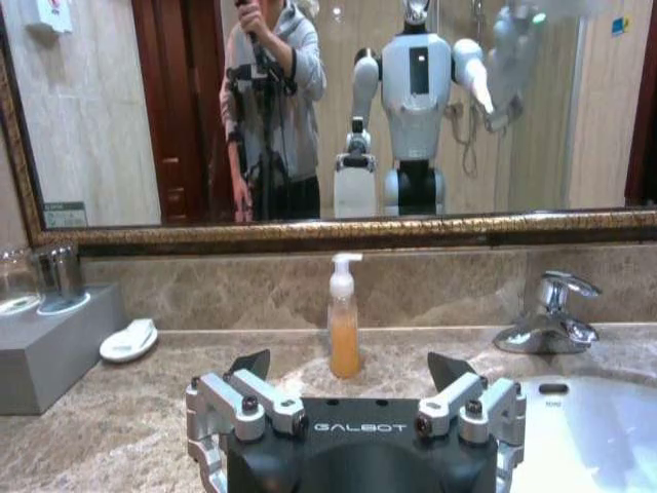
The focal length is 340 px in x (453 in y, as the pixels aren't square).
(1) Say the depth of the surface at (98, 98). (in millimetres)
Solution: Approx. 826 millimetres
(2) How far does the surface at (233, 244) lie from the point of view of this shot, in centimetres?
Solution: Approx. 58.6 centimetres
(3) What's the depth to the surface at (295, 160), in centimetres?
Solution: Approx. 141.5 centimetres
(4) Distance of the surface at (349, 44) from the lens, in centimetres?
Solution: Approx. 249.8 centimetres
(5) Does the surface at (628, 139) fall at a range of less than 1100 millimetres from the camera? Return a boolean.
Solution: False
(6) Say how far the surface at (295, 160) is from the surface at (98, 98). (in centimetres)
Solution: Approx. 72.4 centimetres
